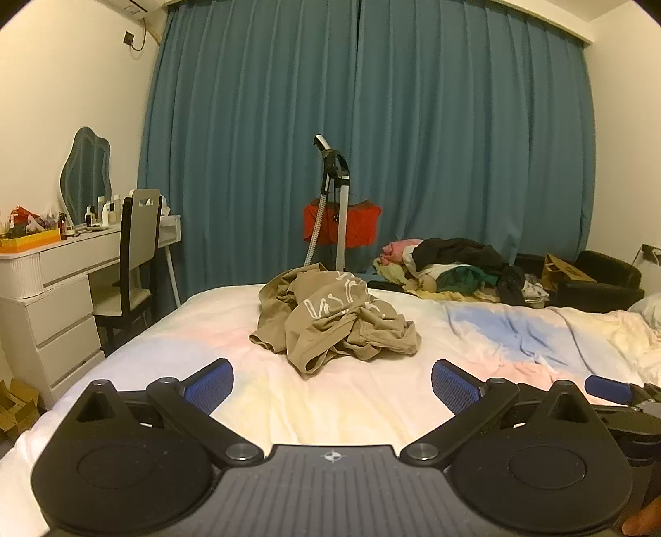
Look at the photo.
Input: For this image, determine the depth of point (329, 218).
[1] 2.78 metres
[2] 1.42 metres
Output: 2
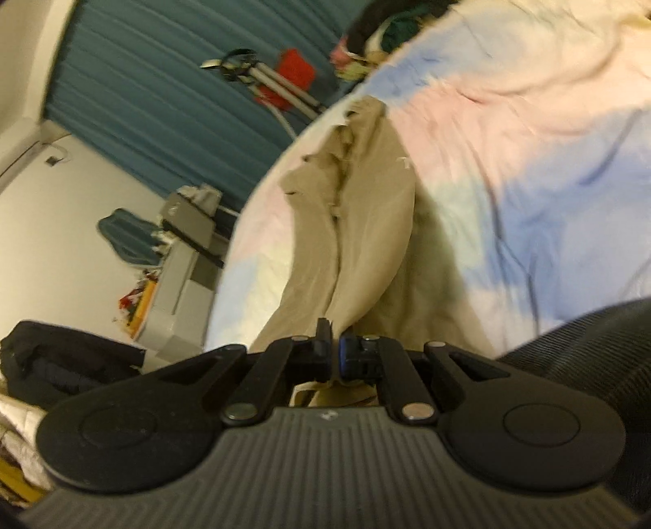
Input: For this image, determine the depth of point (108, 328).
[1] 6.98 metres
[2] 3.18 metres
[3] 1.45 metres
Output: 3
